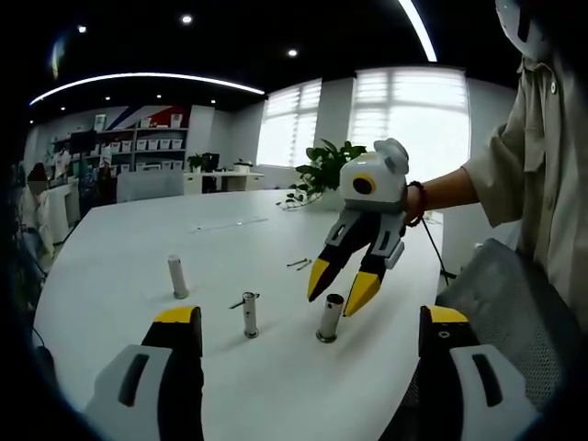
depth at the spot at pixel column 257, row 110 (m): 4.152
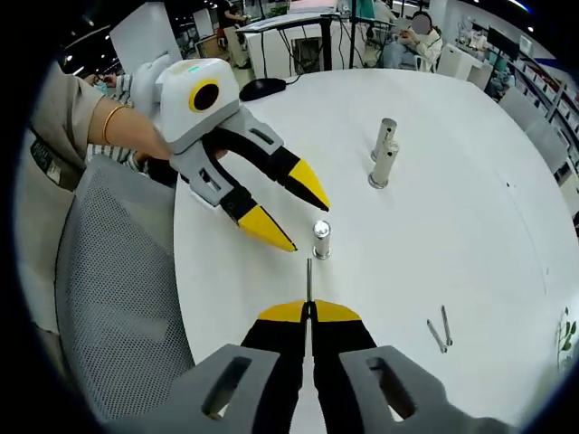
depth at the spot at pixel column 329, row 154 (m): 0.256
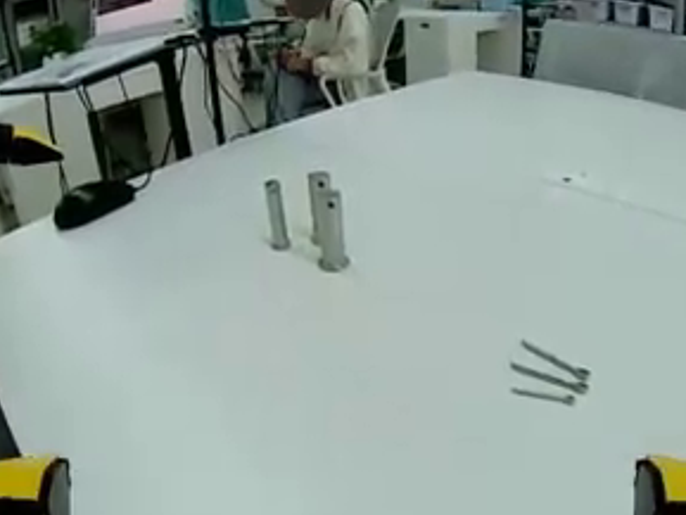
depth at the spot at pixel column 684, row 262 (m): 0.379
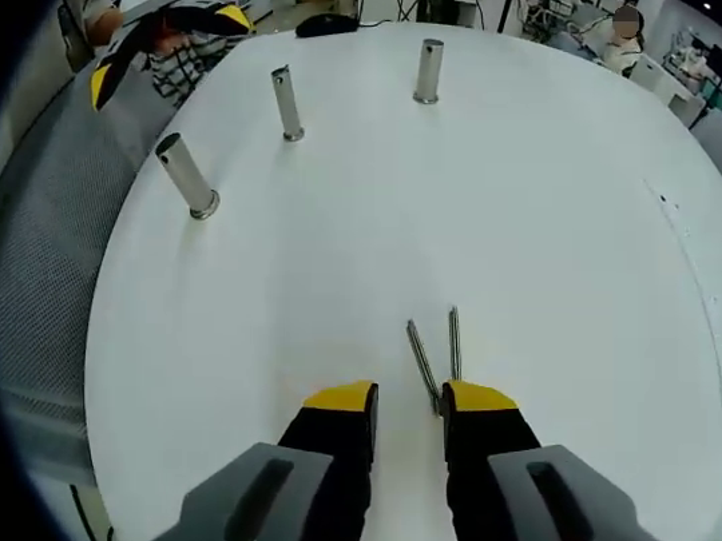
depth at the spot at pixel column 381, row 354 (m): 0.135
